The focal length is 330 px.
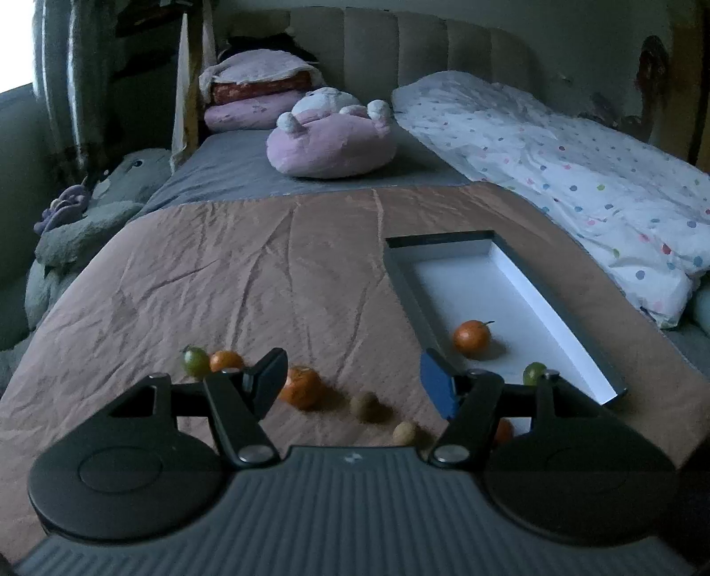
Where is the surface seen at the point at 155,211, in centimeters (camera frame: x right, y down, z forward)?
(-40.1, -13.4, 57.3)

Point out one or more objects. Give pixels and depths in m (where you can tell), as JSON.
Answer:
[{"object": "pink plush", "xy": [333, 142], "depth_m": 0.649}, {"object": "green fruit", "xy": [535, 373]}, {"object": "shallow dark-rimmed box", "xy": [439, 239], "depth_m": 0.450}, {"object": "polka-dot duvet", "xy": [577, 177], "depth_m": 0.593}]

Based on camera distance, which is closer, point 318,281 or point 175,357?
point 175,357

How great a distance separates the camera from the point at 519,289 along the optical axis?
1.345 feet

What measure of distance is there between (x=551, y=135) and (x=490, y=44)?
1423 millimetres

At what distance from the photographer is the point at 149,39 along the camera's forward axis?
1142 mm

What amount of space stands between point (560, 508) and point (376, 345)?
30.4 cm

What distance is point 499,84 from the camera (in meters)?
1.56

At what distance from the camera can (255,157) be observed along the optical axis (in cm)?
85.9

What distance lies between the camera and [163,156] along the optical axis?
3.855 feet

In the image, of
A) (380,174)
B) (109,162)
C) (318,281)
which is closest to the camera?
(318,281)

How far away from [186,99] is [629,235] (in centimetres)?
151.8

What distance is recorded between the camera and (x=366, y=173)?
2.348 ft

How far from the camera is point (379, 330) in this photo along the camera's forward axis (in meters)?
0.36

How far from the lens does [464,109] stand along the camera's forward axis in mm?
1068

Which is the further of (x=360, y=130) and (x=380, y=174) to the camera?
(x=380, y=174)

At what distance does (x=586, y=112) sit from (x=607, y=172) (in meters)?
2.12

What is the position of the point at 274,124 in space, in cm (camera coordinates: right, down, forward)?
(-30.5, -58.2, 113.4)
